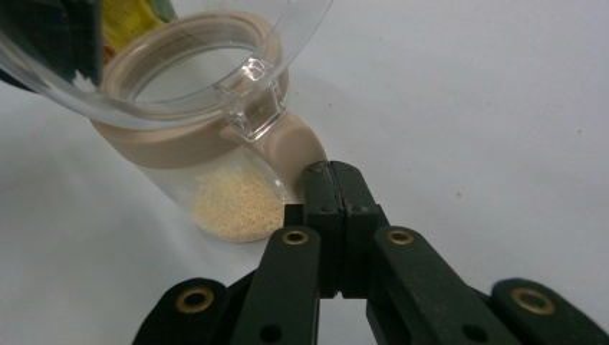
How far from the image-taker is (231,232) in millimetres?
169

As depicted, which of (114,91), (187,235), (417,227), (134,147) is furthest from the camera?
(187,235)

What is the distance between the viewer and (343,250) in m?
0.076

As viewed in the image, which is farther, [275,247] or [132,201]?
[132,201]

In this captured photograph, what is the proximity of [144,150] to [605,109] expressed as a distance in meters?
0.244

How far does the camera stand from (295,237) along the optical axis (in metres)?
0.072

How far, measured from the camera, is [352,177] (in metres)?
0.088

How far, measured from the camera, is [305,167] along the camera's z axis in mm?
87

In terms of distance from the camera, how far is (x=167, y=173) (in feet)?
0.383

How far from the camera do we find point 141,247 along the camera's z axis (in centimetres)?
18.7

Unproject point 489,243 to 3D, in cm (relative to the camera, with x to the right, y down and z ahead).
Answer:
(9.0, 3.5, 15.1)

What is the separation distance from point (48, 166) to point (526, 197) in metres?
0.333

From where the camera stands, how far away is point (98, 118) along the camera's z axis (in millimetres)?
113

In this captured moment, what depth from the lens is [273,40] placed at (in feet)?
0.386

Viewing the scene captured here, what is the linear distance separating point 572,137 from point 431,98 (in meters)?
0.080

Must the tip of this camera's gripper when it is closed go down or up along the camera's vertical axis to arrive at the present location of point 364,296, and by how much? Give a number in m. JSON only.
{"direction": "down", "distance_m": 0.025}

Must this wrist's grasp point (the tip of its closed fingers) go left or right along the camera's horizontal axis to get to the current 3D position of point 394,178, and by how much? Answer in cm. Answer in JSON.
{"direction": "right", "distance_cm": 4.4}

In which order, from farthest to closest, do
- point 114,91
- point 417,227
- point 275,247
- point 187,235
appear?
point 187,235
point 417,227
point 114,91
point 275,247

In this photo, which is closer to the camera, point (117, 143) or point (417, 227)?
point (117, 143)

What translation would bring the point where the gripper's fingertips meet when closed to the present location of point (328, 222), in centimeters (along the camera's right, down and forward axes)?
(-0.3, 0.5, -3.8)

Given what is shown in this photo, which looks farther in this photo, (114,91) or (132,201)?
(132,201)

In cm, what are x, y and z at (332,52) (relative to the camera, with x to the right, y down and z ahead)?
(2.4, -10.1, 26.2)

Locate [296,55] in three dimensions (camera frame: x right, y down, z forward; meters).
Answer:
(-0.006, -0.099, 0.266)

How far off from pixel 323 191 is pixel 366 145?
12.6 cm

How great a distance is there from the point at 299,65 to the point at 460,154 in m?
0.146

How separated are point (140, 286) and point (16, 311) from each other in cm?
7.6

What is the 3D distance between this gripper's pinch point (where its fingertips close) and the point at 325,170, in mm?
26
